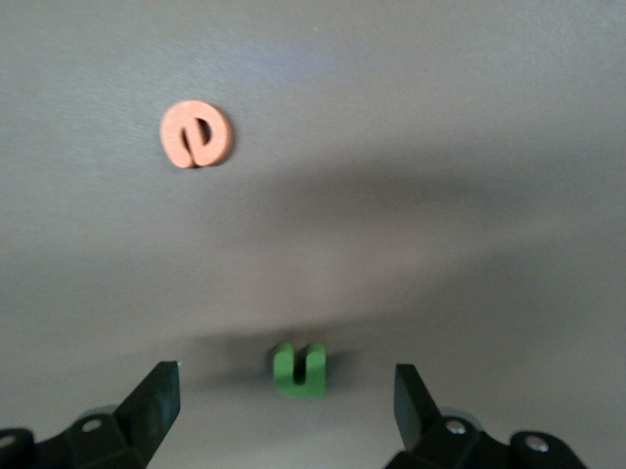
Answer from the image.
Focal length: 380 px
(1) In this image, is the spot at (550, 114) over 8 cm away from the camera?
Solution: Yes.
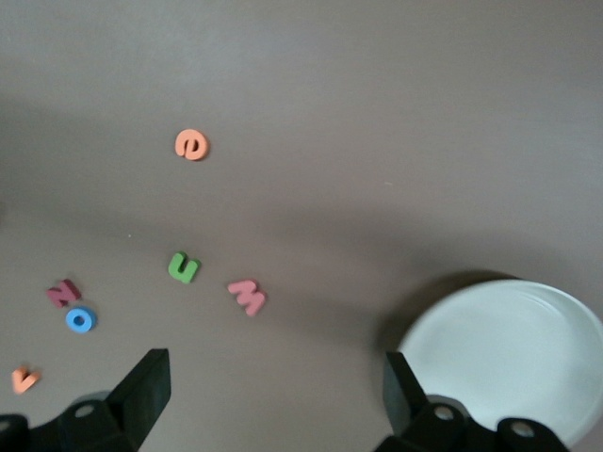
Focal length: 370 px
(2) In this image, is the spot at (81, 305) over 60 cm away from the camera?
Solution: No.
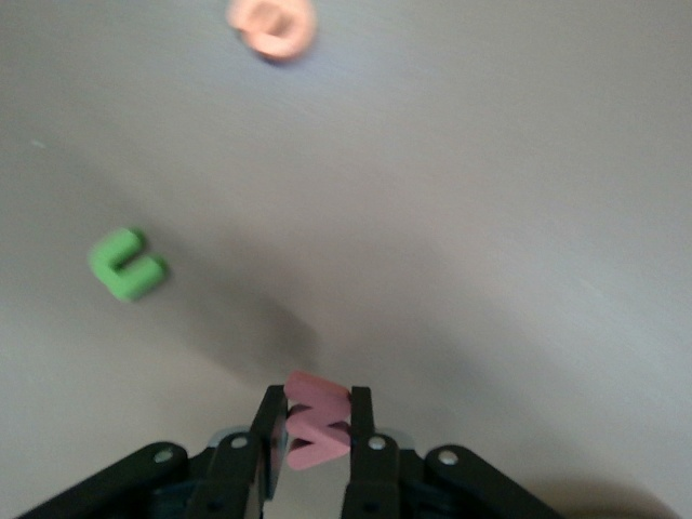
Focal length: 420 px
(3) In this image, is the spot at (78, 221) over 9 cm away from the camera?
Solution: Yes.
